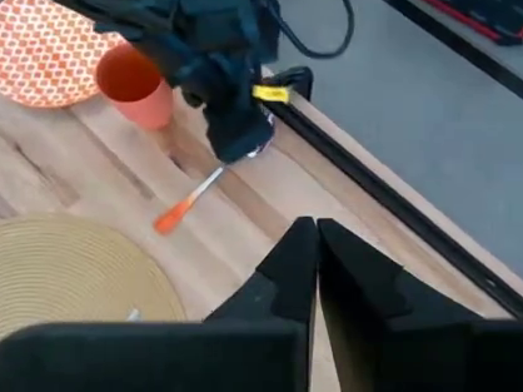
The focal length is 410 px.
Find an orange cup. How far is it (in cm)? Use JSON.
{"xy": [130, 83], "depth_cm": 49.2}
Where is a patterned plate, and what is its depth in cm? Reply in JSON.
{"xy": [41, 48], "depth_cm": 56.6}
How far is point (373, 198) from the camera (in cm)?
51.8
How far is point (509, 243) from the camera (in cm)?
134.4
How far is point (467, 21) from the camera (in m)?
1.583
